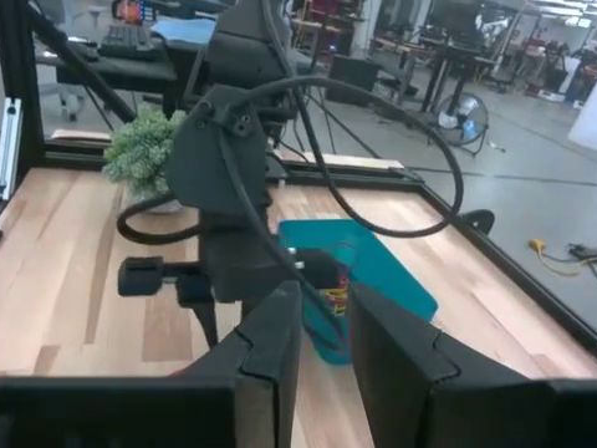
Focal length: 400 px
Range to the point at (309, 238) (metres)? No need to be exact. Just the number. 0.53
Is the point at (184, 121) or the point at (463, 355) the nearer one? point at (463, 355)
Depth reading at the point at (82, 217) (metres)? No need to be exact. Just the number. 0.54
